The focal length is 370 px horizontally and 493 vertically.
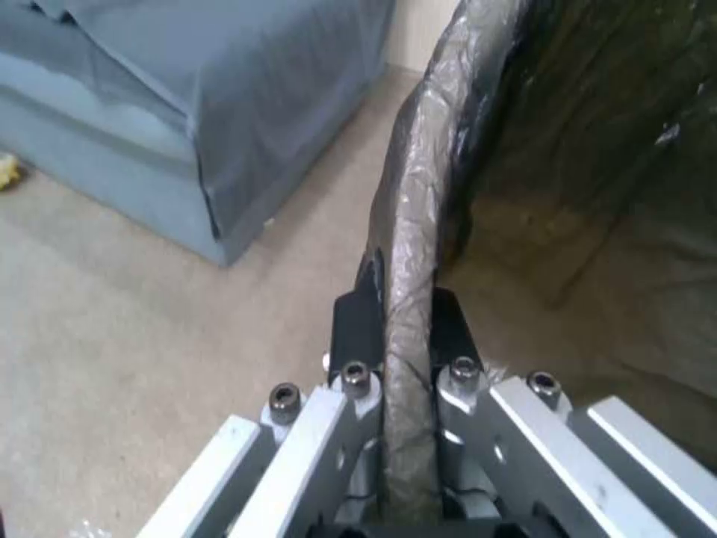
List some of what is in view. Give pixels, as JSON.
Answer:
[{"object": "crinkled dark bag", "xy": [568, 149]}]

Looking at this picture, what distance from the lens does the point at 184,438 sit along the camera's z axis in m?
0.514

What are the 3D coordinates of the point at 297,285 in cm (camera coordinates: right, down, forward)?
(-11.1, 1.6, 68.1)

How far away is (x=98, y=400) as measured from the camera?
533mm

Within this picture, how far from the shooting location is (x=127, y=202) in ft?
2.358

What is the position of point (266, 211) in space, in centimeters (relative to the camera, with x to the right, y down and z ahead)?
(-17.9, -9.3, 72.0)

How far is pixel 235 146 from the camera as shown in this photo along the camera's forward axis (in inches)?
21.47

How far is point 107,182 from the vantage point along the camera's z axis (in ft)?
2.329

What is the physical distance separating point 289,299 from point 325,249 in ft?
0.399

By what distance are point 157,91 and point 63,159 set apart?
0.414 m

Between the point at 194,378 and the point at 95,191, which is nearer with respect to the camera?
the point at 194,378

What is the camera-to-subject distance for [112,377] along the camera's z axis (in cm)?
55.7

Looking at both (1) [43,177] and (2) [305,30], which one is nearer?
(2) [305,30]

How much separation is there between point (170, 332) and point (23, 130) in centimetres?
49.2

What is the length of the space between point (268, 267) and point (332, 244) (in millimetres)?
131

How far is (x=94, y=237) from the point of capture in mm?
720

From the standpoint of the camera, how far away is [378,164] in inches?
35.66

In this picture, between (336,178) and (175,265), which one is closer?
(175,265)
